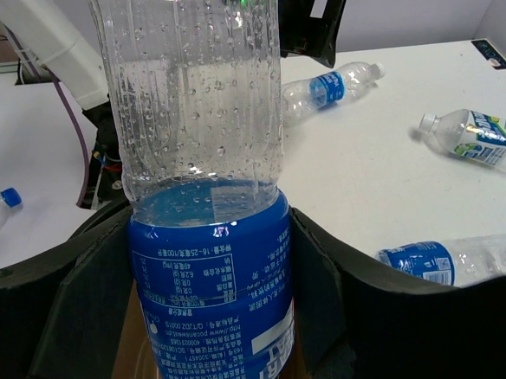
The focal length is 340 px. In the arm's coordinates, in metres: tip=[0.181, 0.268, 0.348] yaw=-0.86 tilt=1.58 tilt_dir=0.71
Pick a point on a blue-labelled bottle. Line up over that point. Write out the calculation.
Blue-labelled bottle: pixel (189, 32)
Where the gripper would land: (214, 214)
Gap right in the picture ≈ 0.000 m
Gap up in the picture ≈ 0.013 m
Picture right, in the arm's axes = (cos(yaw), sin(yaw)) = (cos(-0.86), sin(-0.86)) = (0.652, -0.758)
Picture up, in the arm's axes = (-sin(yaw), cos(yaw)) = (0.758, 0.652)
Move = gap right × picture right + gap up × picture up = 0.000 × (0.652, -0.758) + 0.013 × (0.758, 0.652) = (0.010, 0.008) m
New position = tip + move = (0.181, 0.268) + (0.010, 0.008) = (0.191, 0.276) m
Length of the move = √(0.010² + 0.008²) = 0.013 m
Lined up already (within 0.02 m)? 0.013 < 0.02, so yes
